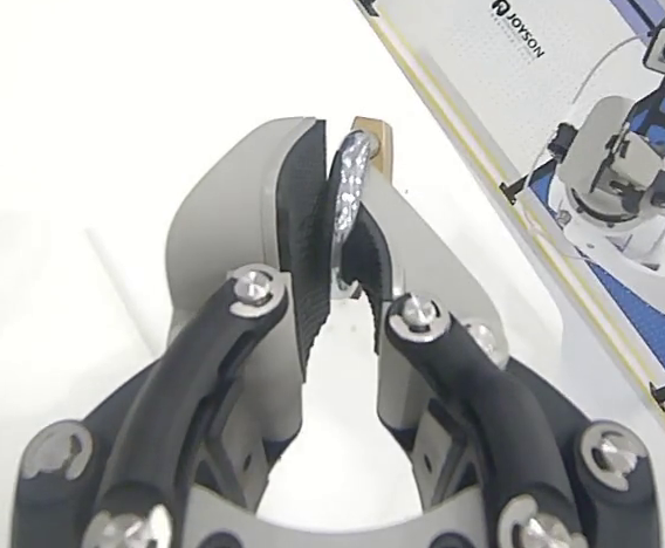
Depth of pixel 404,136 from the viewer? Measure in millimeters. ~623 millimeters
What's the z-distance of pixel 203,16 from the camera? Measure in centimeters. ~41.5 centimeters
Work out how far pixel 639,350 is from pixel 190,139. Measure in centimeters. ~347.3 centimeters
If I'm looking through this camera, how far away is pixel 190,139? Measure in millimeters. ~341 millimeters
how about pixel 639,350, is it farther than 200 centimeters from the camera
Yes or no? yes
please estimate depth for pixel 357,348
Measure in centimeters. ~37.1 centimeters
